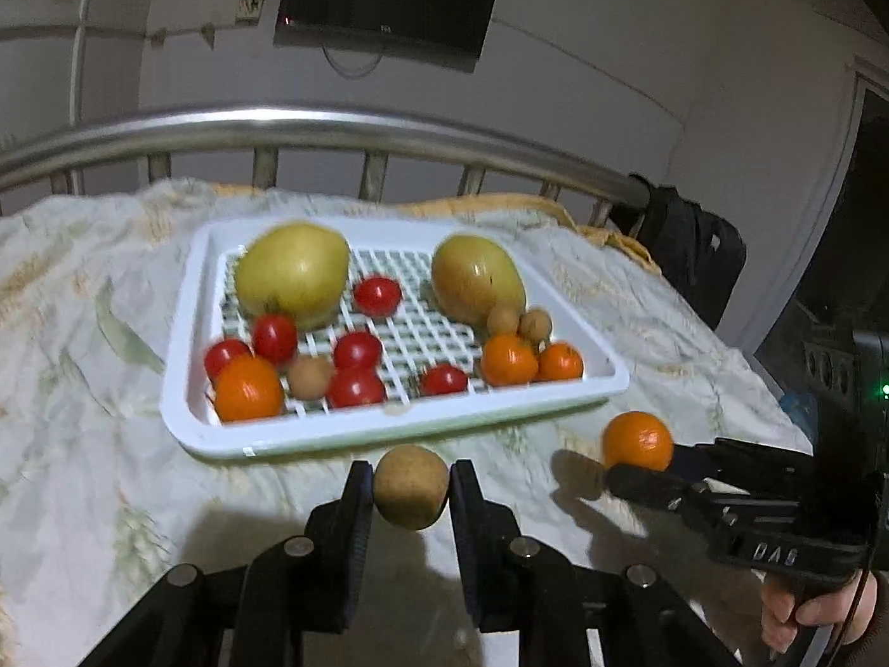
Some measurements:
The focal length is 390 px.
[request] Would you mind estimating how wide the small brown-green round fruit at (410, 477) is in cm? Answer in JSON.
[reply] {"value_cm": 2.1}
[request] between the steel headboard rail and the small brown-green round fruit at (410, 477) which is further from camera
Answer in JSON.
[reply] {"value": "steel headboard rail"}
